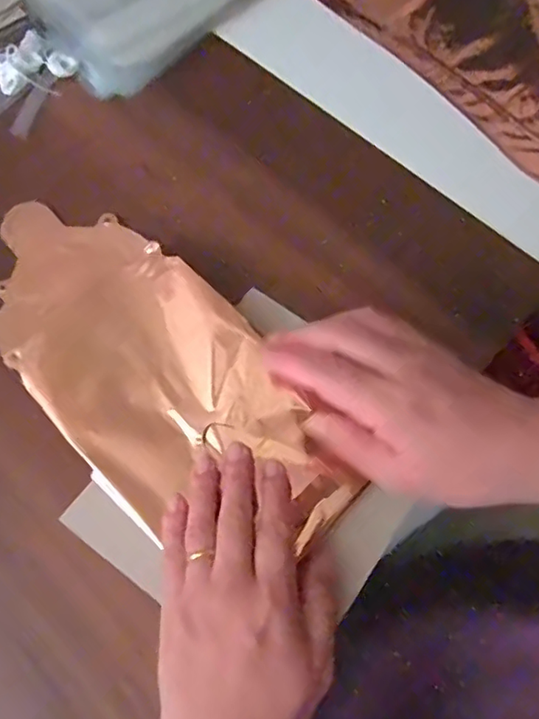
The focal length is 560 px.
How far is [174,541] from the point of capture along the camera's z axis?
1.004 feet

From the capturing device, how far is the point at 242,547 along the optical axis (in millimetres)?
292

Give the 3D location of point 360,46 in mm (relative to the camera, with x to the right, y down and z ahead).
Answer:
(77, -262, 471)

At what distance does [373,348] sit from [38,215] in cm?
27.1

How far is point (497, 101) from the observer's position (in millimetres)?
451

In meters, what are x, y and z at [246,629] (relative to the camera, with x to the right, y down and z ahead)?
(-0.011, 0.129, 0.265)

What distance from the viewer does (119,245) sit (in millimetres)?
387

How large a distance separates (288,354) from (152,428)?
109mm

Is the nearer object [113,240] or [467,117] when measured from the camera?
[113,240]

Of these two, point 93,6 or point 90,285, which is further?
point 93,6

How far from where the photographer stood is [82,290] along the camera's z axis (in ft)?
1.22

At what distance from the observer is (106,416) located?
0.34m

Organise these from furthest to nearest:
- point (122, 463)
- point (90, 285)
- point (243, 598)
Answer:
point (90, 285), point (122, 463), point (243, 598)

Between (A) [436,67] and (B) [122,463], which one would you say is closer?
(B) [122,463]

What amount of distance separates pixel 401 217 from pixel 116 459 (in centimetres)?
26.4

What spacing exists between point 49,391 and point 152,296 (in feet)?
0.29

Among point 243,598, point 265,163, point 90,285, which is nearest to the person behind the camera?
point 243,598

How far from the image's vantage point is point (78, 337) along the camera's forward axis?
0.36 meters

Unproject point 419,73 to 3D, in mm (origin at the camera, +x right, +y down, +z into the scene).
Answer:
(123, -234, 461)

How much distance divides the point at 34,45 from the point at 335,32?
9.78 inches

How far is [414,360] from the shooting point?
0.900 ft

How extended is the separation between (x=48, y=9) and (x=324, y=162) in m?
0.26

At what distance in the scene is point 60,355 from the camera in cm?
35.3
